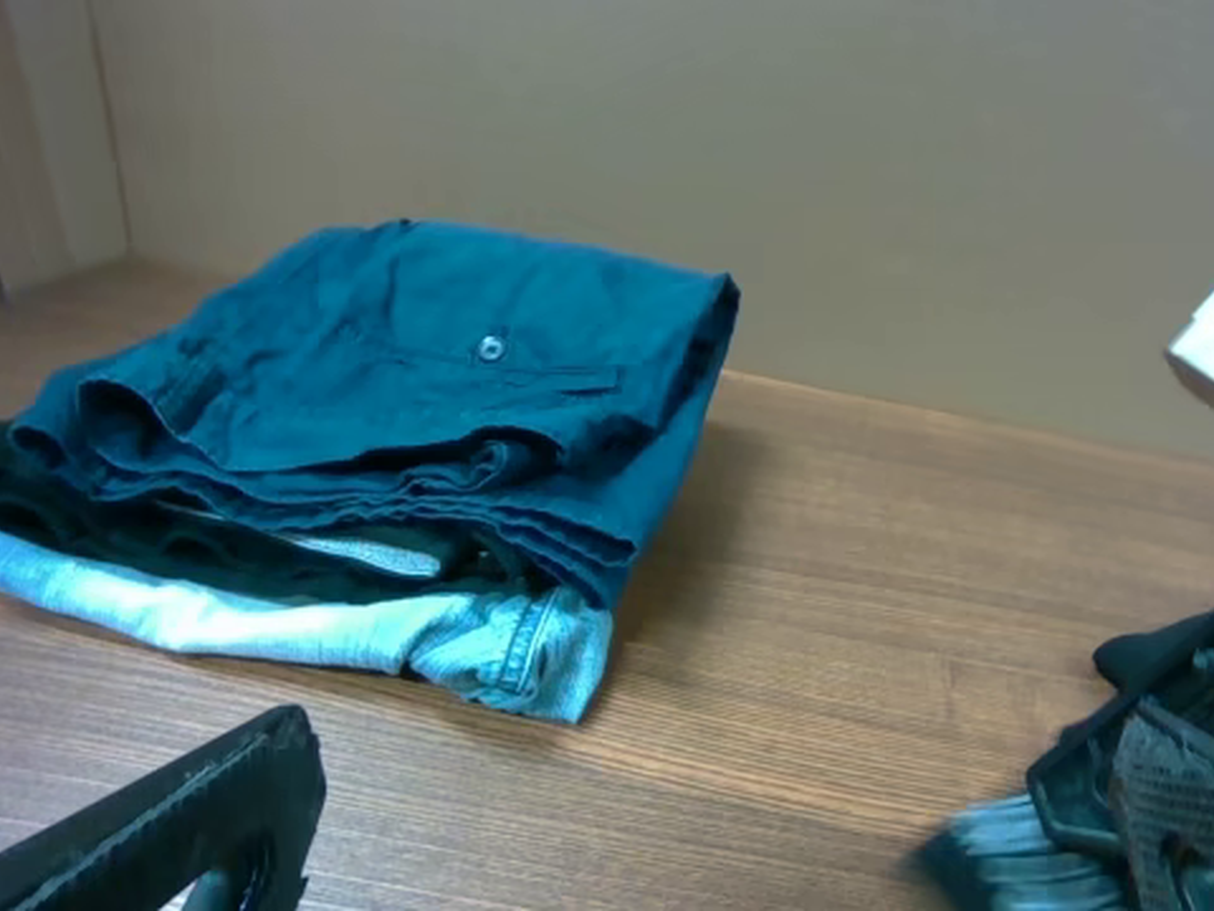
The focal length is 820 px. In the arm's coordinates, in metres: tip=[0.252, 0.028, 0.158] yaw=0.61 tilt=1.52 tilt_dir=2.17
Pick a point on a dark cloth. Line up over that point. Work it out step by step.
Dark cloth: at (446, 375)
Spot straight below the gripper: below the image
Error right in the image ~ -0.118 m
Error up in the image ~ 0.291 m
Image right, in the arm's axes = (cos(yaw), sin(yaw)) = (cos(0.61), sin(0.61)) = (0.820, 0.573)
Image up, in the arm's axes = (-sin(yaw), cos(yaw)) = (-0.573, 0.820)
Move = error right * image right + error up * image up = -0.118 * (0.820, 0.573) + 0.291 * (-0.573, 0.820) = (-0.264, 0.171) m
Goal = tip + move = (0.252, 0.028) + (-0.264, 0.171) = (-0.012, 0.199) m
Length of the move = sqrt((-0.264)**2 + 0.171**2) = 0.315 m
Already lined up (within 0.02 m)? 0.315 >= 0.02, so no
